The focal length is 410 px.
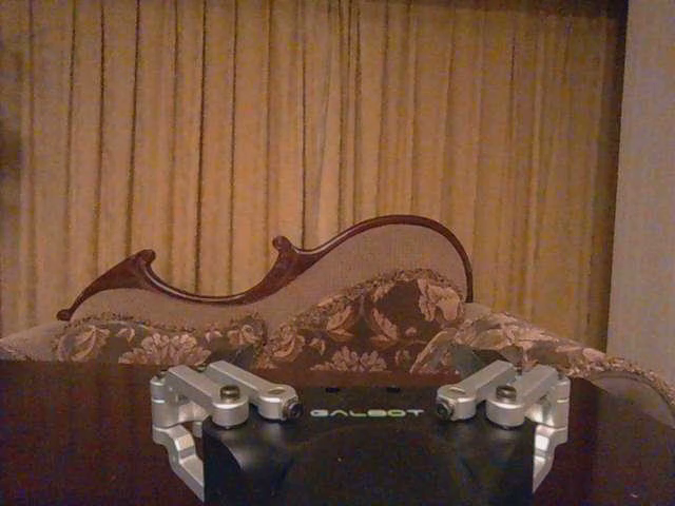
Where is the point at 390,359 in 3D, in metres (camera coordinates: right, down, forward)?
(0.197, 0.356, 1.409)

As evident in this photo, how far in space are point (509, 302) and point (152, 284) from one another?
1870mm

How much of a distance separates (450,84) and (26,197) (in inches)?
92.81

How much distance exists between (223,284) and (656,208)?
203.8 cm

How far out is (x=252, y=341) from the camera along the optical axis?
4.918 ft

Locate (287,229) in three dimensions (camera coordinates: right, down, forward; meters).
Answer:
(-0.244, -0.143, 2.212)

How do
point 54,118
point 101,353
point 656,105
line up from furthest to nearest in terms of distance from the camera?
point 54,118 → point 656,105 → point 101,353

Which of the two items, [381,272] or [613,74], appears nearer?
[381,272]

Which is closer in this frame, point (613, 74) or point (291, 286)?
point (291, 286)

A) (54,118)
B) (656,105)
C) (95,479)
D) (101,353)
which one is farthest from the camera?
(54,118)

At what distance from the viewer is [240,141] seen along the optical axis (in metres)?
2.205

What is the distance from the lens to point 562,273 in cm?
231.8

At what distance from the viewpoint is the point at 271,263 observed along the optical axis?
7.434 feet

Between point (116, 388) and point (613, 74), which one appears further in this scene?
point (613, 74)

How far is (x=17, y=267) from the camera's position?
2.180 metres

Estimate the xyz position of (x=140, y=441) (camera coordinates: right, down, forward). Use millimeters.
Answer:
(-165, 159, 350)

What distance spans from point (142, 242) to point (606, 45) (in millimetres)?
2778

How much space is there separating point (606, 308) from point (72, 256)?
9.757 feet

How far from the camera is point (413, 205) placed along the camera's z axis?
227.7 centimetres

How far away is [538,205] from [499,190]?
238mm

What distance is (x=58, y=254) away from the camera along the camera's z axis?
2.203m

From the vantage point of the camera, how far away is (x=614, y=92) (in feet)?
7.473

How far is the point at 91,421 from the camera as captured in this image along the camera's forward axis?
381 mm
